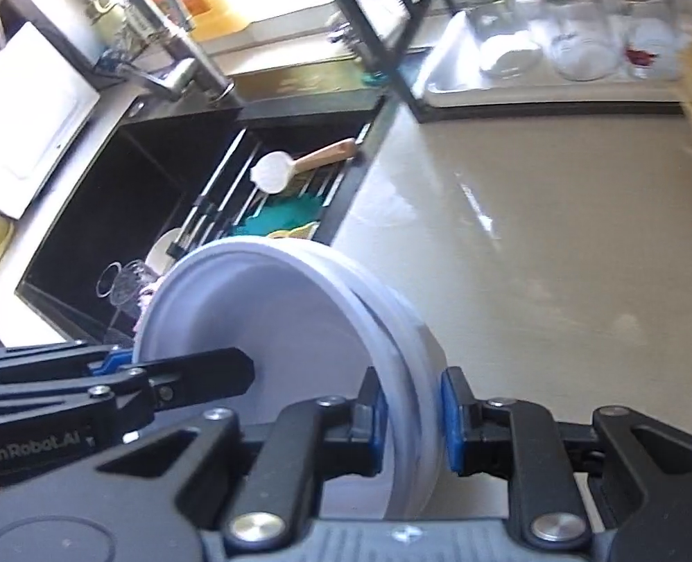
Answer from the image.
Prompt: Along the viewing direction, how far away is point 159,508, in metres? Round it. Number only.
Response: 0.06

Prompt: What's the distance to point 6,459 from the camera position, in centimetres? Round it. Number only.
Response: 12

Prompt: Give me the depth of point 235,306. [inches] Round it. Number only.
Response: 8

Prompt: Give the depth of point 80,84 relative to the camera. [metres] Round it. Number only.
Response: 0.94

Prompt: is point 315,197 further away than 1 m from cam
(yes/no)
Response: no

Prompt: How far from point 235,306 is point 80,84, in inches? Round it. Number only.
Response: 40

